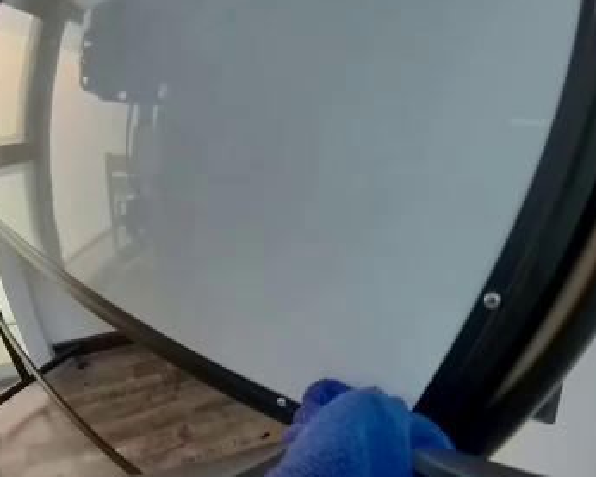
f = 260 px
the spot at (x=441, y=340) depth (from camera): 9.1 cm
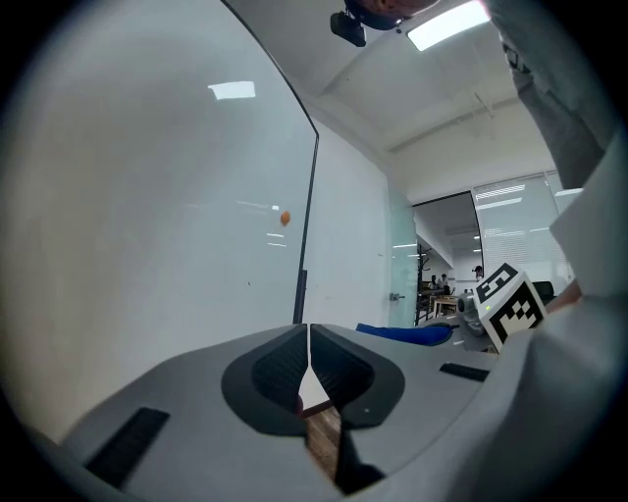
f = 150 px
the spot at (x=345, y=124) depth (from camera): 165.9 cm
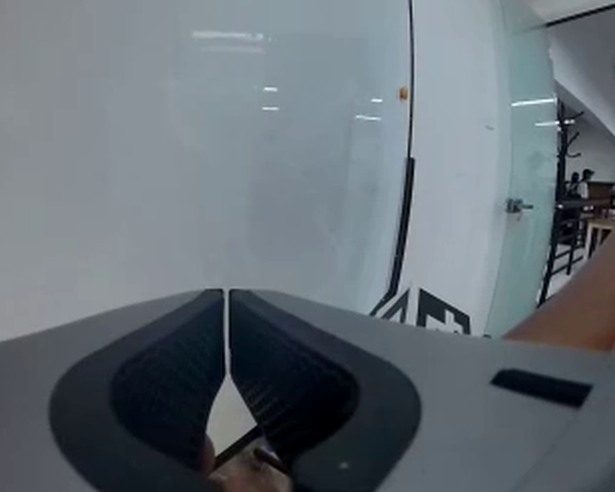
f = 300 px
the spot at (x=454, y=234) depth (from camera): 153.1 cm
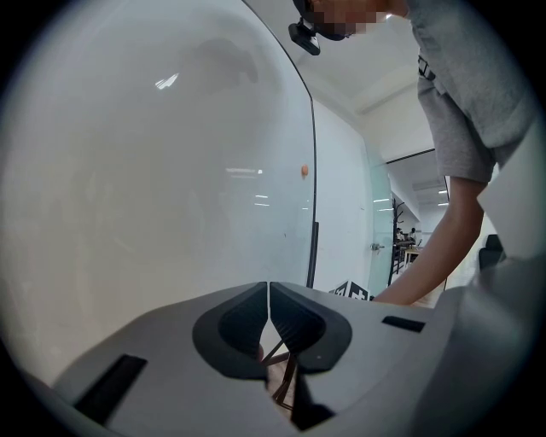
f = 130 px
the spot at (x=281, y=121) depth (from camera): 24.4 cm
